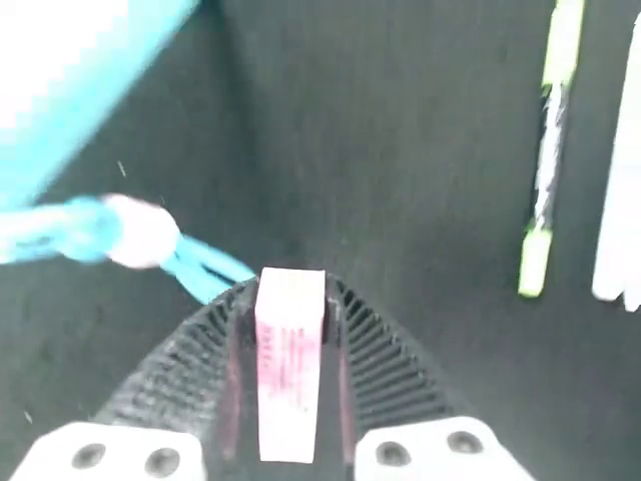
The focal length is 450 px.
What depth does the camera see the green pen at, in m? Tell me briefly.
The green pen is at a depth of 0.217 m.
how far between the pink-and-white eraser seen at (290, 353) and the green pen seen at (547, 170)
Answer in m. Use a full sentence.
A string stretched from the pink-and-white eraser to the green pen would measure 0.164 m.
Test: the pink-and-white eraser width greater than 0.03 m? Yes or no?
no
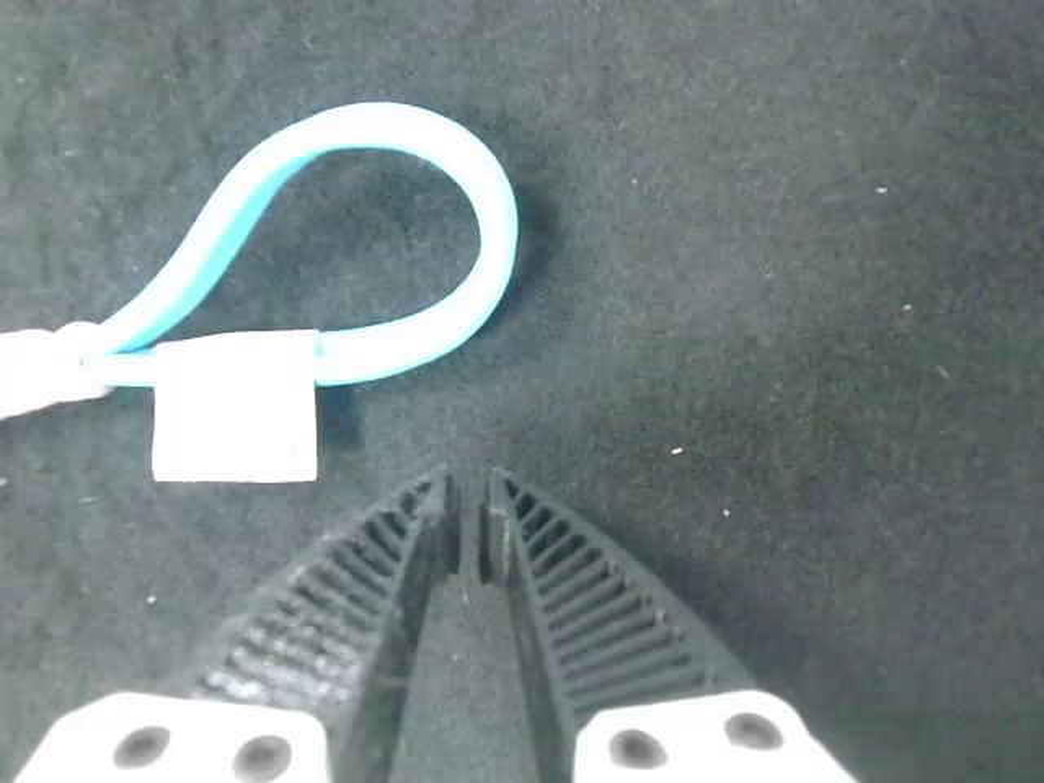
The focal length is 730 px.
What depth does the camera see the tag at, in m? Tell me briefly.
The tag is at a depth of 0.133 m.
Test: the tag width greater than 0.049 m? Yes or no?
no
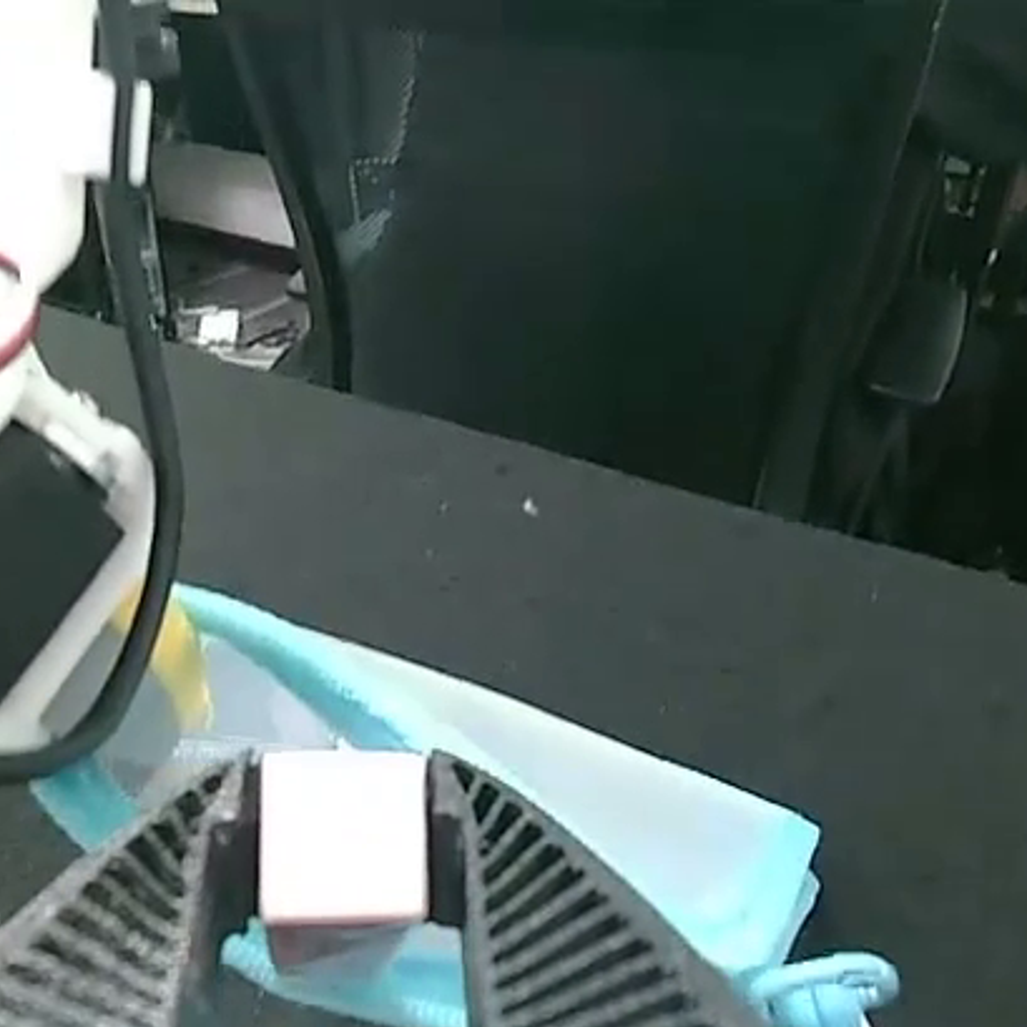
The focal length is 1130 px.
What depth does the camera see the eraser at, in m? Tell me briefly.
The eraser is at a depth of 0.120 m.
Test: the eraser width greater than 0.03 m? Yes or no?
no
